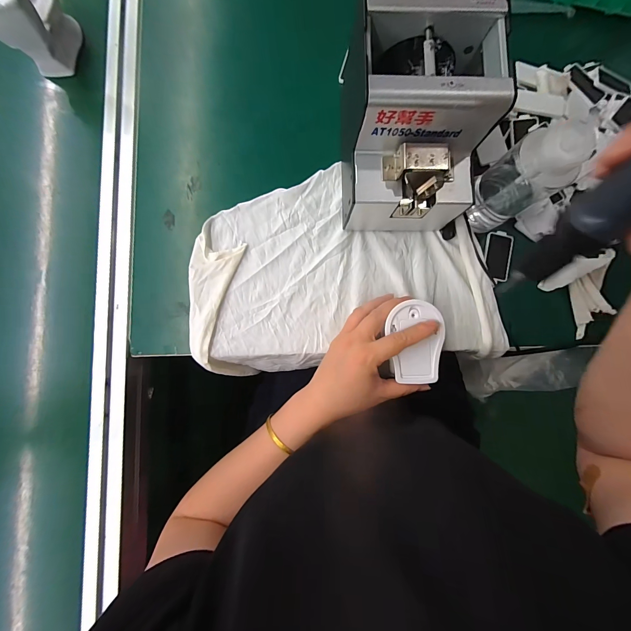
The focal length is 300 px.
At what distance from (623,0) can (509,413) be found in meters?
1.04

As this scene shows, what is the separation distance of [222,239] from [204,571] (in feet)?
1.06

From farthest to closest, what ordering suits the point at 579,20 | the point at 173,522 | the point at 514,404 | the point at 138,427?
the point at 514,404 → the point at 579,20 → the point at 138,427 → the point at 173,522

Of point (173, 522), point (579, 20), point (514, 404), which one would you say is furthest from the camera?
point (514, 404)

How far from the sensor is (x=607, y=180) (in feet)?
0.65

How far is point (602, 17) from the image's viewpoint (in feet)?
1.37

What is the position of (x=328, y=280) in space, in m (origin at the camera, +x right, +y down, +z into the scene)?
(0.015, -0.045, 0.371)

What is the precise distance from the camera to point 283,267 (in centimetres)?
37.1

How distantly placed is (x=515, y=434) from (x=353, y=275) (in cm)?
102.5

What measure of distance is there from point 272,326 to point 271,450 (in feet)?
0.46

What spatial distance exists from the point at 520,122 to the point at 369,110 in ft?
0.79

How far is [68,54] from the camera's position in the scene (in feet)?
1.23

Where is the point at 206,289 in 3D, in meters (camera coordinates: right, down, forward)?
(-0.134, -0.033, 0.356)

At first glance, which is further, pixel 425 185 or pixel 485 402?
pixel 485 402

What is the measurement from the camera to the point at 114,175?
0.37 meters

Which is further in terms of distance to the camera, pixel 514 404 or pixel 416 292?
pixel 514 404

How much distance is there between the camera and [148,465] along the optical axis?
39.3 cm

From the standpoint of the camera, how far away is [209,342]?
13.86 inches

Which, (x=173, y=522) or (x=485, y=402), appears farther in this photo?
(x=485, y=402)

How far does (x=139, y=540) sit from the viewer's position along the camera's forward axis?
366mm

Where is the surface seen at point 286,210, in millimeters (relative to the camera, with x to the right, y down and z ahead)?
(-38, -135, 374)

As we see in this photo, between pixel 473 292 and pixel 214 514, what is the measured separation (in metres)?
0.39

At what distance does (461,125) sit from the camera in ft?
0.89
